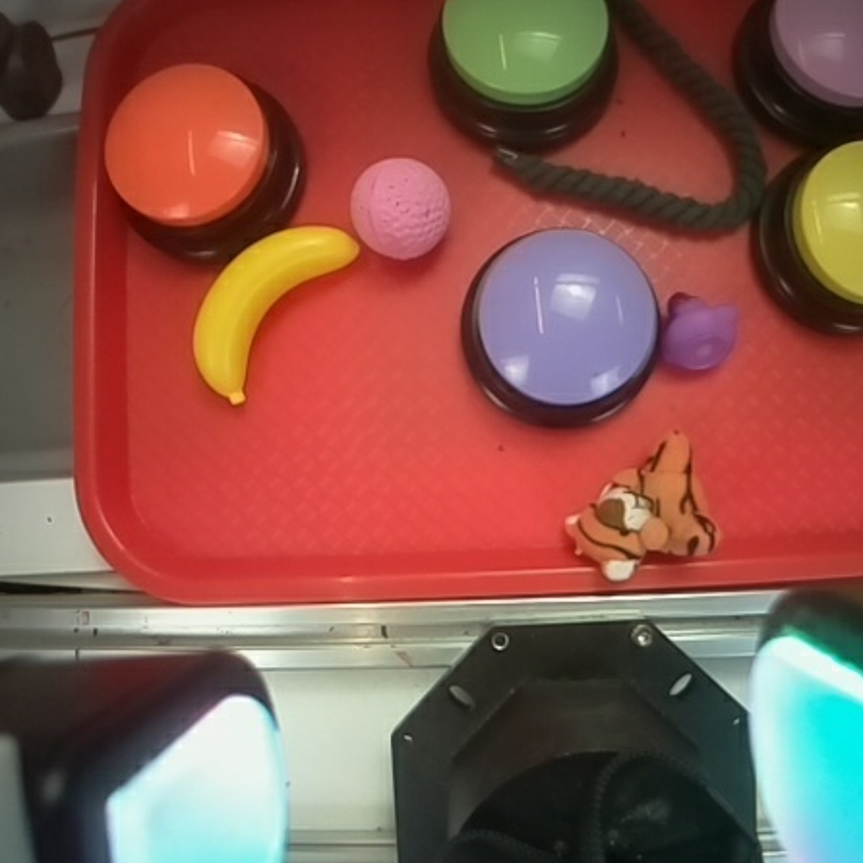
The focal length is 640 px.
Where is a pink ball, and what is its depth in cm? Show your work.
Position in the image: (399, 208)
Edge pixels: (349, 209), (449, 209)
Apparent size = 449 - 349 = 100 px
Physical size ≈ 4.2 cm
Distance = focal length · physical size / apparent size = 640 · 4.2 / 100 = 26.9 cm
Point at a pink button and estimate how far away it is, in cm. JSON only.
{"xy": [842, 45], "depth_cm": 25.4}
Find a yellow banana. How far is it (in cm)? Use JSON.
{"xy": [264, 298], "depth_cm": 27.3}
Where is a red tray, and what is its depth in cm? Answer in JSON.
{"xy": [126, 552], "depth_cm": 27.2}
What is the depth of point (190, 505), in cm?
28.5
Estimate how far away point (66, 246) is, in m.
0.293
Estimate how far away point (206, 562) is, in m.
0.282
